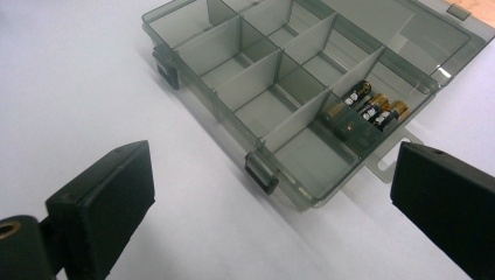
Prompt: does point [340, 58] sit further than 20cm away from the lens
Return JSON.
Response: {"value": true}

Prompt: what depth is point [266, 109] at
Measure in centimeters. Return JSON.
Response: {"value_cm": 21.4}

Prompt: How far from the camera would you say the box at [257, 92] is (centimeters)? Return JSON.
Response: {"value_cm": 21.6}

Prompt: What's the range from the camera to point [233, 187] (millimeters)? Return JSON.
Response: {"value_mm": 186}

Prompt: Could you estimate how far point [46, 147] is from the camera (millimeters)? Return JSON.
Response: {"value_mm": 197}

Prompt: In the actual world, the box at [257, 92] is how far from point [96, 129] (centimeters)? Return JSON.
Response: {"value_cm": 13.5}

